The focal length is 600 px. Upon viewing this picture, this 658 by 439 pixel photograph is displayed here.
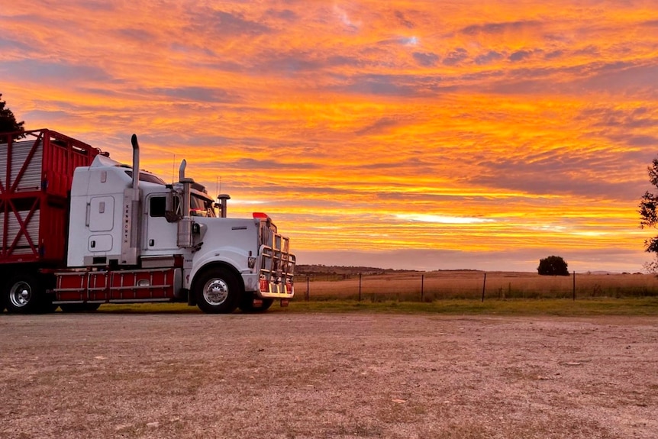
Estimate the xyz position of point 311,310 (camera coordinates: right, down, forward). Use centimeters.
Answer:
(-57, 290, 1927)

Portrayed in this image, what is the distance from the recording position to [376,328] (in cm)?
1196

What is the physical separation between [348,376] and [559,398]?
2.14 m

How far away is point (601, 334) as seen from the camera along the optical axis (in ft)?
37.3

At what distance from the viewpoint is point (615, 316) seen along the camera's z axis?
1811 centimetres

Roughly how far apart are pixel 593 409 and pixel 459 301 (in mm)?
22211

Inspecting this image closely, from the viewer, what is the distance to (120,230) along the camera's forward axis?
56.6 ft

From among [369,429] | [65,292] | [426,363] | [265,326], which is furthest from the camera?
[65,292]

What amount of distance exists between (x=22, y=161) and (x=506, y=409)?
17306mm

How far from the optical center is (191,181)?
17.0m

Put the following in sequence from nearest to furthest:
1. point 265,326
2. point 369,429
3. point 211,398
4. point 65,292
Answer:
point 369,429 < point 211,398 < point 265,326 < point 65,292

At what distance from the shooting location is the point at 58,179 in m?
18.5

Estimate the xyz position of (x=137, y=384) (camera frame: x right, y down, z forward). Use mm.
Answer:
(-1915, 1645, 6023)

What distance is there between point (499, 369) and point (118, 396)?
4.18m

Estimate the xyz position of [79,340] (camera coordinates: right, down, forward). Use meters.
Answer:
(-4.09, 1.97, 9.88)

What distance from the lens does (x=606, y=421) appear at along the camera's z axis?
477 centimetres

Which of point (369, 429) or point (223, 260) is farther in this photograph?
point (223, 260)

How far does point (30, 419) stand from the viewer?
472 cm

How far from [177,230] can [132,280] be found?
6.64 feet

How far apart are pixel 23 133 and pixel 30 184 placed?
5.21 feet

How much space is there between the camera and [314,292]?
3572cm

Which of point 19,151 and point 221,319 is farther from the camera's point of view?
point 19,151

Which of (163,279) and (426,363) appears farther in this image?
(163,279)
